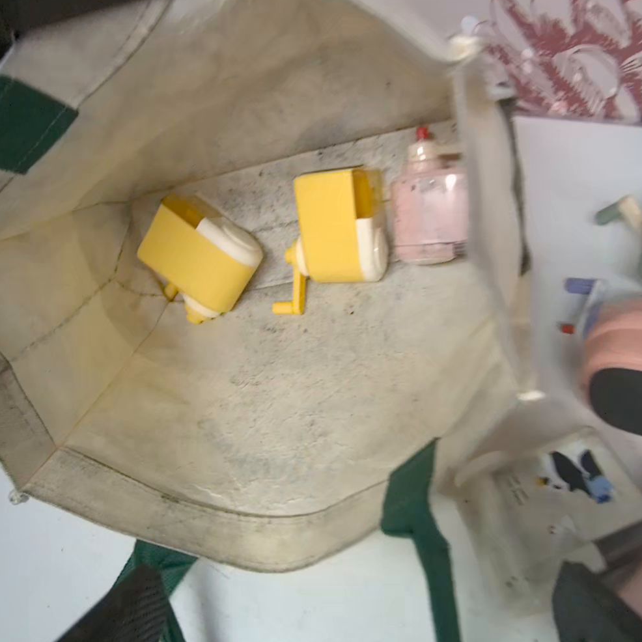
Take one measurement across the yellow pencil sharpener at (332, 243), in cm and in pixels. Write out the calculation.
Real span ≈ 7.2 cm
Edge pixels: (299, 237), (388, 253)
Span in the image = √((388 − 299)² + (253 − 237)²) = 90 px
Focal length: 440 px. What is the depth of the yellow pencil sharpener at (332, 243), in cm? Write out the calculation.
Depth = focal length × real span / span in the image = 440 × 7.2 / 90 = 35.2 cm
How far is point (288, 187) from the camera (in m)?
0.370
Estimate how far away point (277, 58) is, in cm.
25.5
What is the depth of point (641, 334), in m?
0.240
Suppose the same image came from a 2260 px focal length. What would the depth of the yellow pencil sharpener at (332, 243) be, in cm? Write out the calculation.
Depth = focal length × real span / span in the image = 2260 × 7.2 / 90 = 180.8 cm
